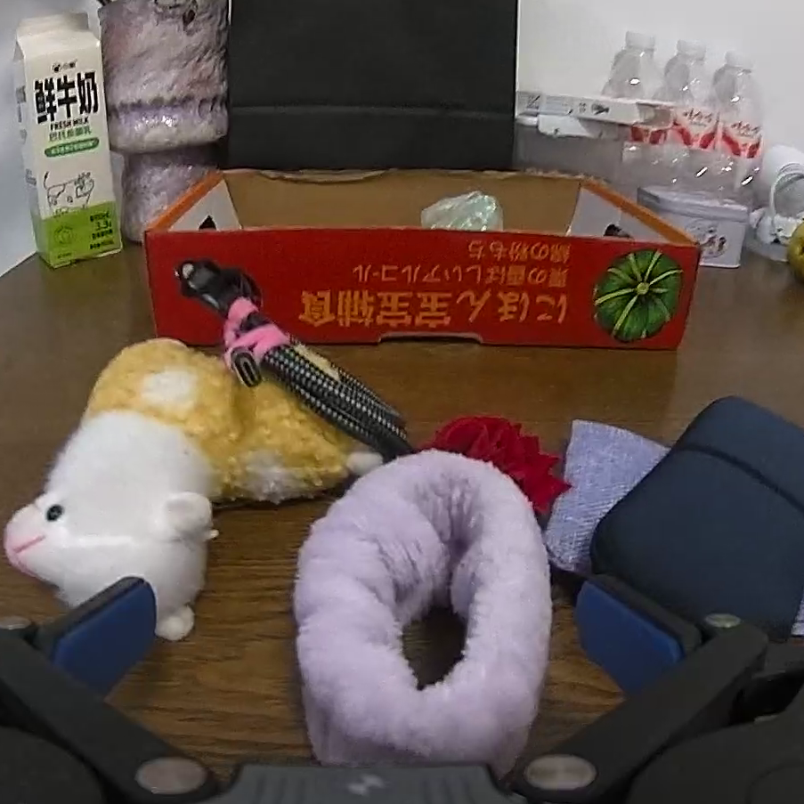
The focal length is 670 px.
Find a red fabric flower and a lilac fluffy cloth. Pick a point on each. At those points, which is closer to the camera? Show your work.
Red fabric flower: pixel (498, 442), depth ≈ 23.3 cm
Lilac fluffy cloth: pixel (428, 531), depth ≈ 16.3 cm
Compare the depths: 16.3 < 23.3
Closer: lilac fluffy cloth
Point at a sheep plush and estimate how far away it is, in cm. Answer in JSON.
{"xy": [172, 438], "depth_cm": 20.7}
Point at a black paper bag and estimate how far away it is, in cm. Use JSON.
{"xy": [374, 16], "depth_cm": 49.7}
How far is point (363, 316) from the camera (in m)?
0.37
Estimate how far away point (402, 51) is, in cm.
51.2
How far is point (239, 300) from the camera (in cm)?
23.4
